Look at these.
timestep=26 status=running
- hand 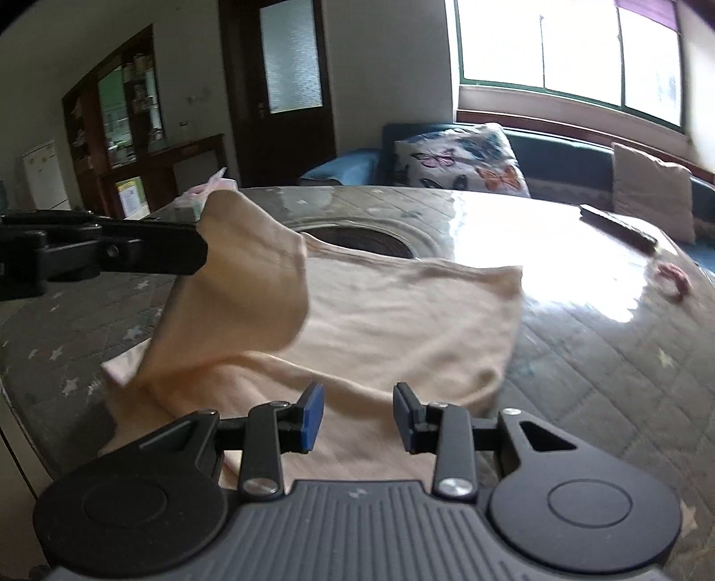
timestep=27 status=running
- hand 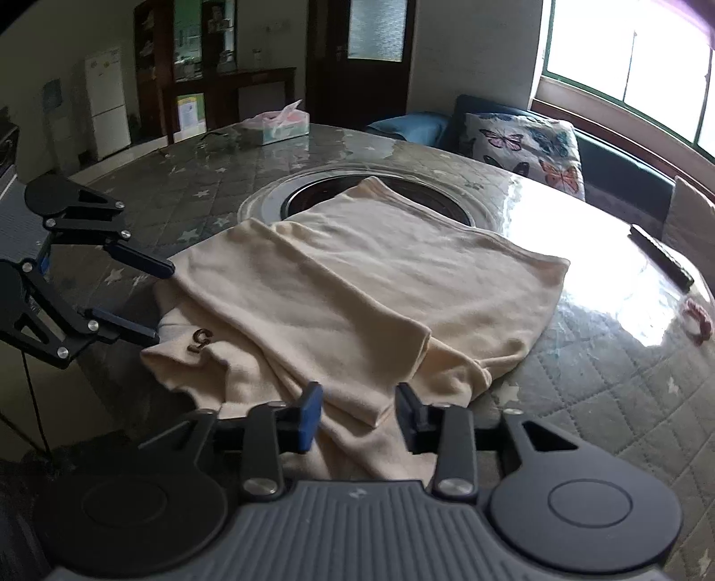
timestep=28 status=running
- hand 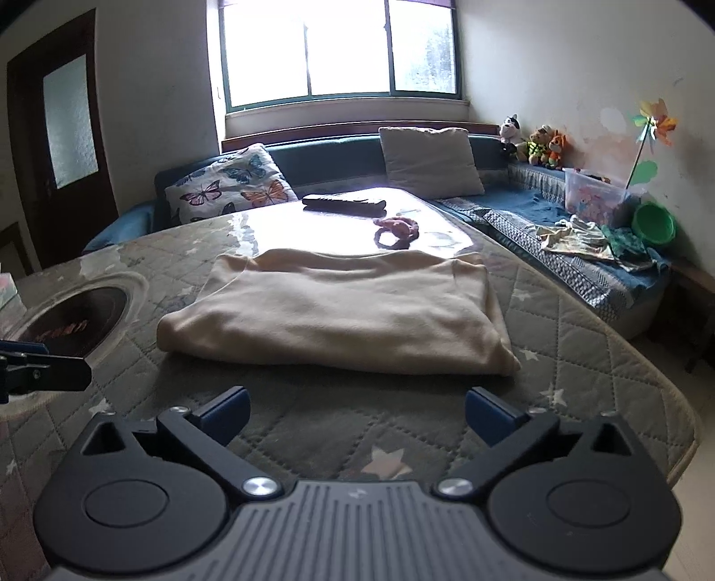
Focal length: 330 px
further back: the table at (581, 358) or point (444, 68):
Point (444, 68)
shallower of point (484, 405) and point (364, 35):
Point (484, 405)
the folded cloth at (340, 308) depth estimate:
254mm
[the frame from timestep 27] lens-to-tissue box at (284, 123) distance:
584mm
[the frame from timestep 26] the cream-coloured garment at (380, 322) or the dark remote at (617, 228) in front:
The cream-coloured garment
